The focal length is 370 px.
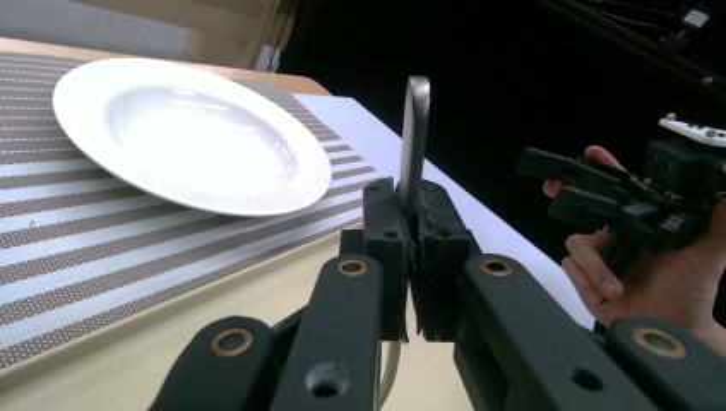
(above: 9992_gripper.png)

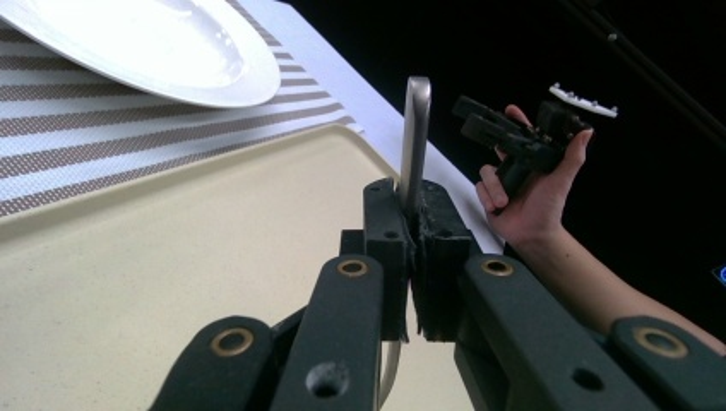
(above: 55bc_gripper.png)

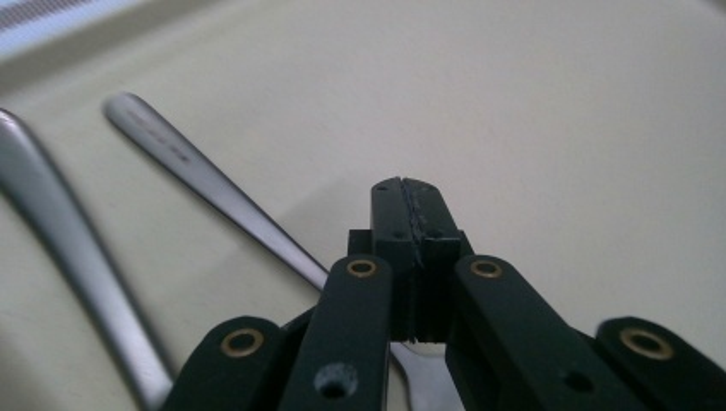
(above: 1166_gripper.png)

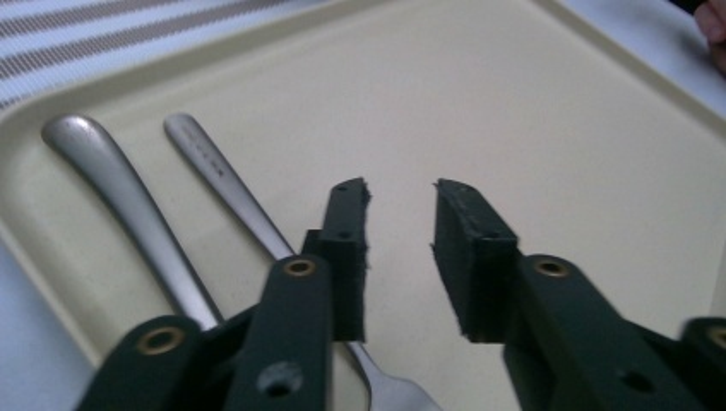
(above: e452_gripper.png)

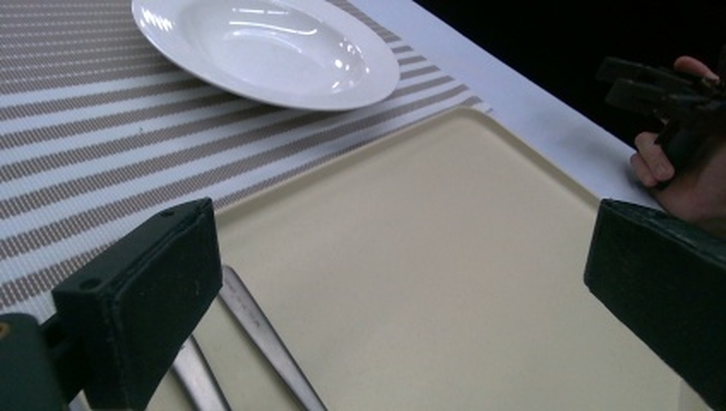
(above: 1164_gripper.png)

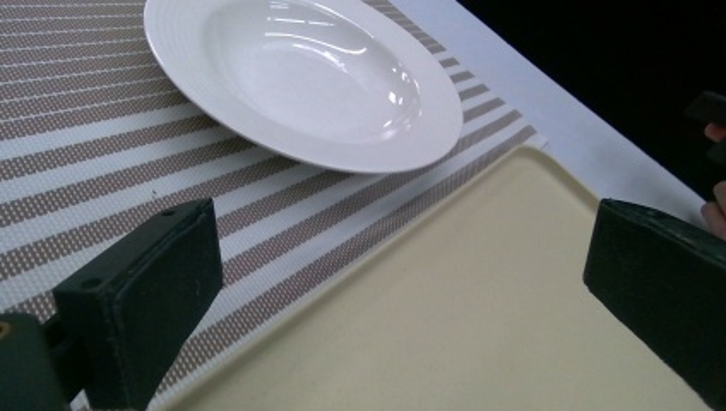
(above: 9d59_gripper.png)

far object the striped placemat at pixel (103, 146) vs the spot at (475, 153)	The spot at (475, 153)
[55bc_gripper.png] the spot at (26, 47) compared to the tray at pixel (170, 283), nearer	The tray at pixel (170, 283)
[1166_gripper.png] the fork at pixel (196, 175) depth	121 millimetres
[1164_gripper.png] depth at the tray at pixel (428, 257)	236 millimetres
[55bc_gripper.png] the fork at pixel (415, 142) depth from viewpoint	85 millimetres
